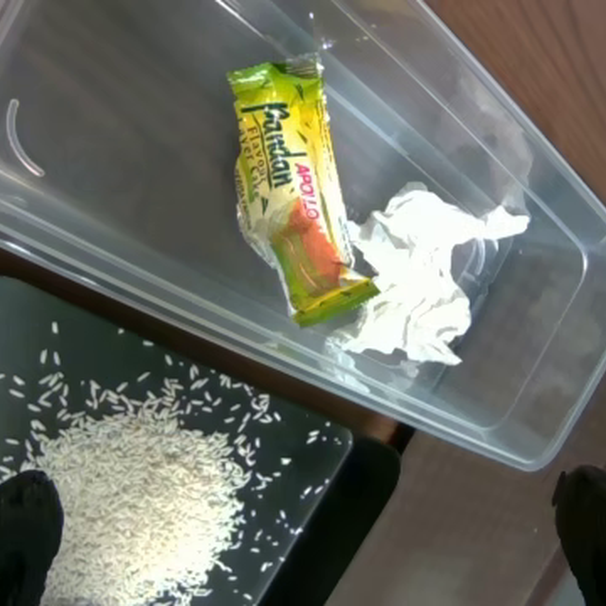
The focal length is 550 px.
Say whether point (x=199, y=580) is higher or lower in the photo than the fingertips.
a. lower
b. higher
a
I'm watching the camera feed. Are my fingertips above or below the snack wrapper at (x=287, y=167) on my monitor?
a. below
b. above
a
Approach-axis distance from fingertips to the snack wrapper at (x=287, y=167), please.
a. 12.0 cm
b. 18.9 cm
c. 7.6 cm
b
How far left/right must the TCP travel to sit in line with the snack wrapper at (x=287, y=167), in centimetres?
0.8 cm left
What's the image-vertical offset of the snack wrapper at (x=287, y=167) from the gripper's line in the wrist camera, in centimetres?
1.7 cm up
